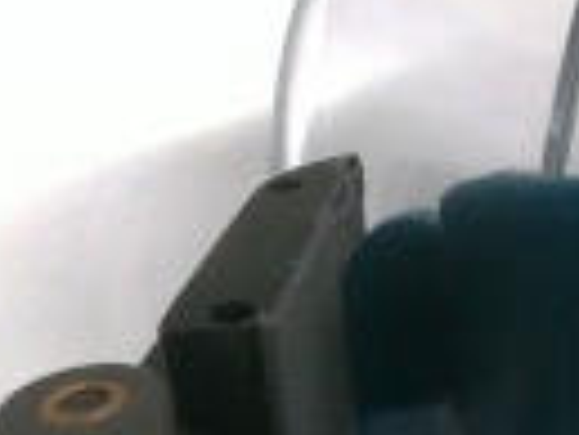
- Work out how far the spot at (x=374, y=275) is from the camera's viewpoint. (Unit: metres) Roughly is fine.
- 0.10 m
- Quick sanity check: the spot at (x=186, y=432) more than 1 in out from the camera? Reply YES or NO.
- YES
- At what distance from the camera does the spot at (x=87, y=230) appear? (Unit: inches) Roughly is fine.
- 7 in
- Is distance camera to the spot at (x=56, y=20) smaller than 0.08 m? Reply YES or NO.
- NO
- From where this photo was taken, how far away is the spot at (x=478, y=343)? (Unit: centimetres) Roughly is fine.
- 9 cm
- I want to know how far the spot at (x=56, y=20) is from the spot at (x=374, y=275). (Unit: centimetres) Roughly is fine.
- 10 cm
